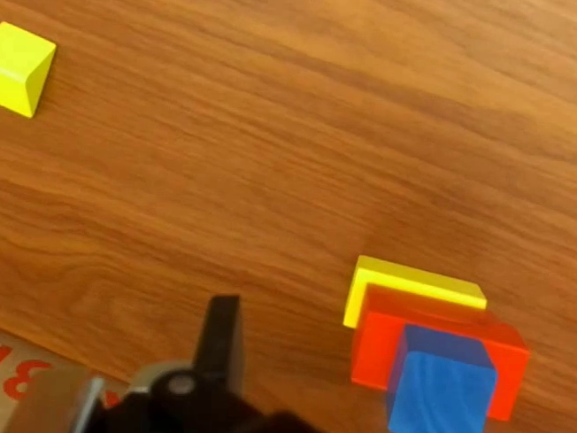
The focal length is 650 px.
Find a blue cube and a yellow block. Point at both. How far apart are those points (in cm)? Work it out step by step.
Blue cube: pixel (442, 377), depth ≈ 20.9 cm
Yellow block: pixel (10, 60), depth ≈ 30.6 cm
Difference across the image ≈ 22.5 cm
Depth difference = 30.6 - 20.9 = 9.7 cm
Distance = √(difference across the image² + depth difference²) = √(22.5² + 9.7²) = 24.5 cm
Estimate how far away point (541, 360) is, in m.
0.324
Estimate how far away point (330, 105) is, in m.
0.310
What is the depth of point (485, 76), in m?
0.300
